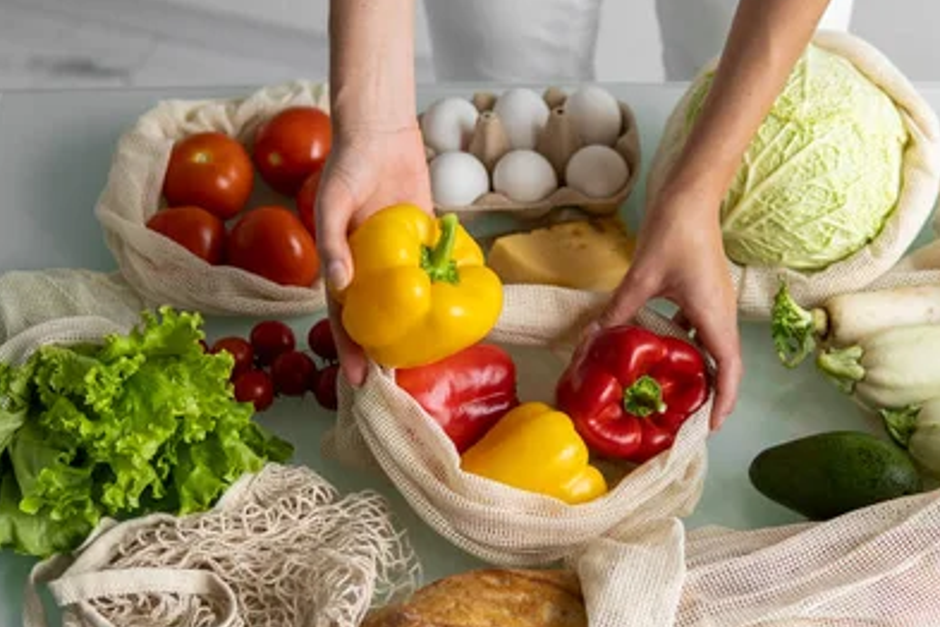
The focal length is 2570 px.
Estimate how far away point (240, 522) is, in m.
1.496
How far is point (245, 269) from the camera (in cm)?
165.8
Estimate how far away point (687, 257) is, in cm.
152.9
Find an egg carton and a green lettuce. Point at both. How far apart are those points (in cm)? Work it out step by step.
Egg carton: at (551, 149), depth: about 170.1 cm
Green lettuce: at (72, 448), depth: about 146.2 cm
Difference across the image: about 32.9 cm
Depth difference = 170.1 - 146.2 = 23.9 cm
Distance = sqrt(difference across the image^2 + depth difference^2) = sqrt(32.9^2 + 23.9^2) = 40.7 cm
